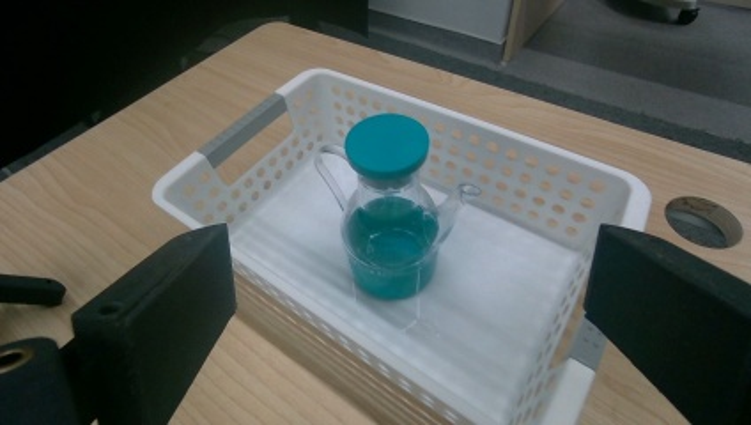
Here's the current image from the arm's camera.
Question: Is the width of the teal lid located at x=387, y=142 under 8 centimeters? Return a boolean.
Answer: true

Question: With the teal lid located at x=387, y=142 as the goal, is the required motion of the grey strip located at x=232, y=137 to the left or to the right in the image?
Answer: right

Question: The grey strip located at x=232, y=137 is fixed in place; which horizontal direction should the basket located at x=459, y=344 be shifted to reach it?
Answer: left

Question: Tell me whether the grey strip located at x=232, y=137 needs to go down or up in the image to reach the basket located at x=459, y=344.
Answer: down

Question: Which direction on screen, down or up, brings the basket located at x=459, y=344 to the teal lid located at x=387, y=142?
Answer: up

